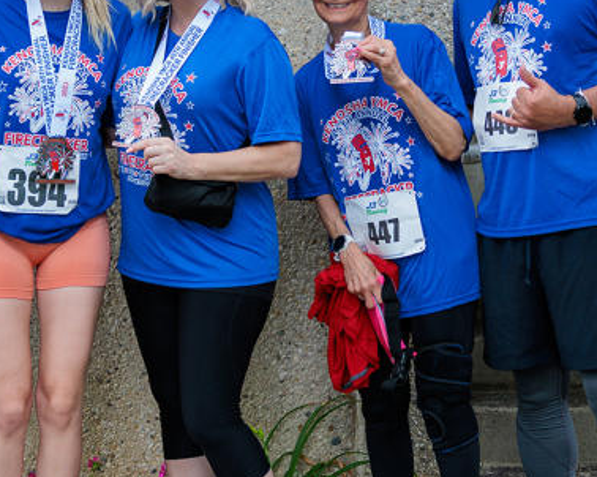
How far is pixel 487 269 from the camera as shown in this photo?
3.50 m

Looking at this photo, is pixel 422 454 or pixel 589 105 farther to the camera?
pixel 422 454

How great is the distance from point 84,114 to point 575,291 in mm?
1521

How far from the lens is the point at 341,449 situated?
4.26m

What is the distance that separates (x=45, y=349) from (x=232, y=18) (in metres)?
1.15

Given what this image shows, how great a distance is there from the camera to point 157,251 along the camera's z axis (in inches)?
132

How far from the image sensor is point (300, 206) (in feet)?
13.7

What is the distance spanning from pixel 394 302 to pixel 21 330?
1.13m

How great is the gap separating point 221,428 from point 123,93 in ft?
3.37

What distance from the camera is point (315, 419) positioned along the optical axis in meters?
4.03

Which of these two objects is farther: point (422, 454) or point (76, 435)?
point (422, 454)

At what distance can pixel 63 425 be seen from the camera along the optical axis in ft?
11.2

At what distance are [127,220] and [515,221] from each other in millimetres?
1158

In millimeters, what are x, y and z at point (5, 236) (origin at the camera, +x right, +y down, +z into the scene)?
(-869, -6, 3330)

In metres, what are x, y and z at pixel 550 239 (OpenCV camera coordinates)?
(0.72, 0.00, 3.37)

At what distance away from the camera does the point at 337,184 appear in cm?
360

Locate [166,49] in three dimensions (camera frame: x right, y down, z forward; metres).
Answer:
(-0.39, -0.56, 3.34)

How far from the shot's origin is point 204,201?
3228mm

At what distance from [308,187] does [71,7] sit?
0.92 m

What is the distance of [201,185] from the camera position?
3.23m
